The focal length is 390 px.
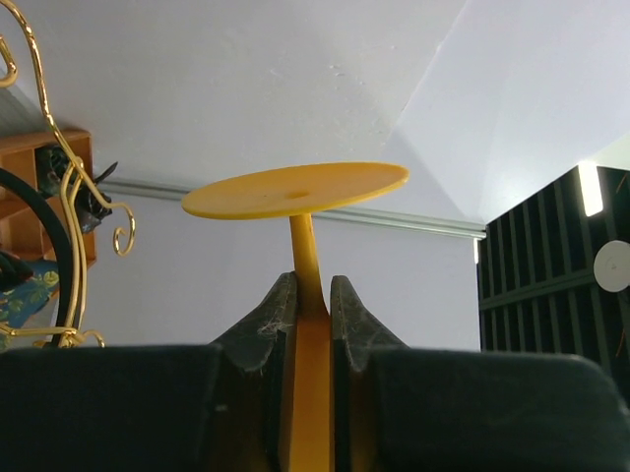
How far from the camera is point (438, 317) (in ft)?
2.99

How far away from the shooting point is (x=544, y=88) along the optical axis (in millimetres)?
518

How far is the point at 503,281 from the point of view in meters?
2.56

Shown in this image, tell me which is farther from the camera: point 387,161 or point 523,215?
point 523,215

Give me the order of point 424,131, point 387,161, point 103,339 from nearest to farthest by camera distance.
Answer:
point 424,131
point 387,161
point 103,339

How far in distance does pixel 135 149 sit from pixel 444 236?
0.73m

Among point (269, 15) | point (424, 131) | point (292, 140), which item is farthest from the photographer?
point (292, 140)

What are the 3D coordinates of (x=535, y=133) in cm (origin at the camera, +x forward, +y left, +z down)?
(60.9, -35.2, -16.6)

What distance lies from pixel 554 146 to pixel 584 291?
1629 millimetres

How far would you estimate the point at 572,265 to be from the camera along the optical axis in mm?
1983

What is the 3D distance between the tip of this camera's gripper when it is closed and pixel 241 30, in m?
0.42

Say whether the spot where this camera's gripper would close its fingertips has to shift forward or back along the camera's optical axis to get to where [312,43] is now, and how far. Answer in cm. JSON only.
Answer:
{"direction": "forward", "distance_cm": 32.3}

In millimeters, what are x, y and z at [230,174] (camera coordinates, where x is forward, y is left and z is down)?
(811, 177, -132)

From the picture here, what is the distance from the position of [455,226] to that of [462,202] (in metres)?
0.12

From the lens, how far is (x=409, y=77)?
0.52 m

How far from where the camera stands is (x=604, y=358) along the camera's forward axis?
1.74 meters

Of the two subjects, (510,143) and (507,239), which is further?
(507,239)

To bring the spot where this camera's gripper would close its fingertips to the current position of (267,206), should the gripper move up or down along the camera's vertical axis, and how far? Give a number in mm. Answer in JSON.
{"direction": "up", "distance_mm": 26}

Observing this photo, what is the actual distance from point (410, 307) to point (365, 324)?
2.802ft

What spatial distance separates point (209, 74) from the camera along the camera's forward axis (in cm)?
53.4

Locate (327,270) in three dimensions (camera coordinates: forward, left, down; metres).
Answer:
(0.902, -0.029, 0.078)

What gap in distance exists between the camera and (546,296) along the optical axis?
84.52 inches

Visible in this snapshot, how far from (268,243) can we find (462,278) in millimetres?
483

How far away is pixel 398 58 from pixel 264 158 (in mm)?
338

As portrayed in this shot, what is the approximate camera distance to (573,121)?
57.4 centimetres

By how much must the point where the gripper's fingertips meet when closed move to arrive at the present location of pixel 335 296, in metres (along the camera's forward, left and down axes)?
(-0.033, -0.008, 0.001)

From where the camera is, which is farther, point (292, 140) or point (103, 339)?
point (103, 339)
